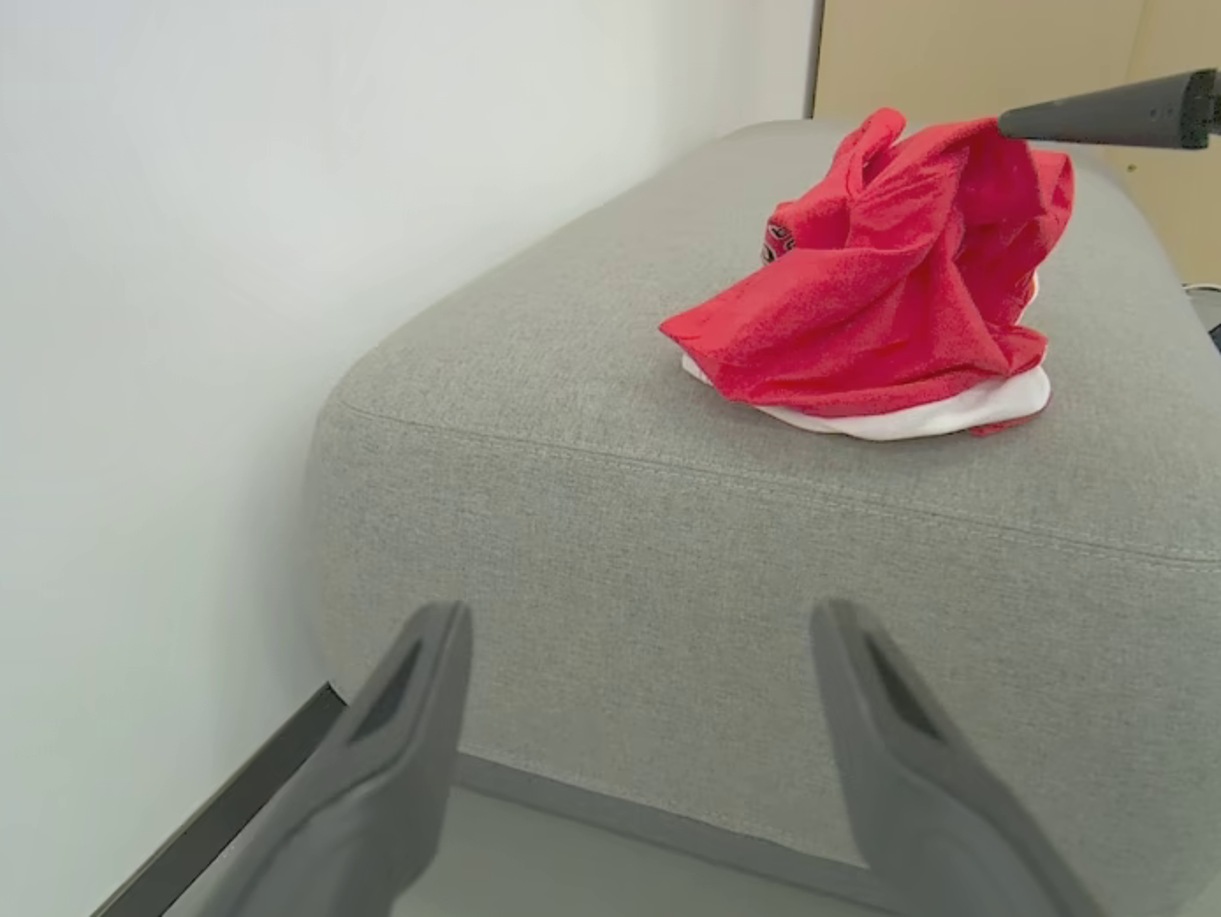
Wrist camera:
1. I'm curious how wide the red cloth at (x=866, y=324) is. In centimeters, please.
14.9
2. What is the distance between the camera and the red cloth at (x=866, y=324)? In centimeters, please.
37.1
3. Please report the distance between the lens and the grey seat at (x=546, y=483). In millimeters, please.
420
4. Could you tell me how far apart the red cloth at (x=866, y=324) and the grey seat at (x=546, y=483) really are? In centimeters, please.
16.8
